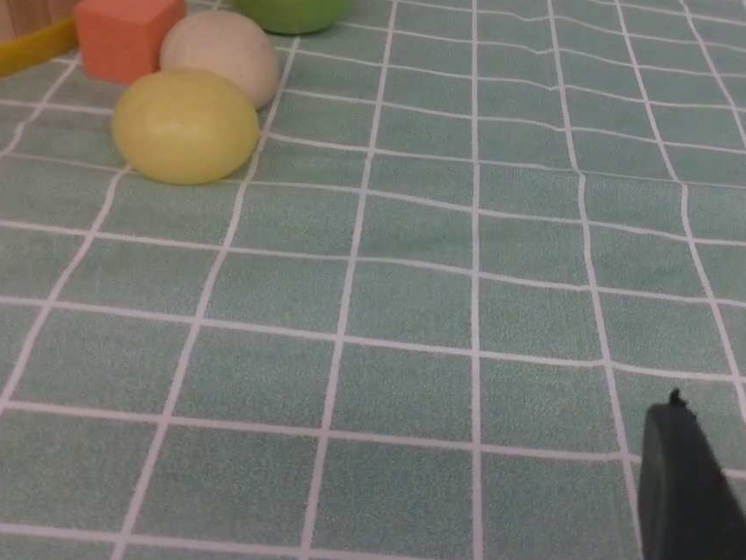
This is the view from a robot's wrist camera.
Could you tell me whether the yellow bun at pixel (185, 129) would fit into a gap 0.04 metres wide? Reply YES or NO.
NO
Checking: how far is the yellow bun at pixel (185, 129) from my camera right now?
299 millimetres
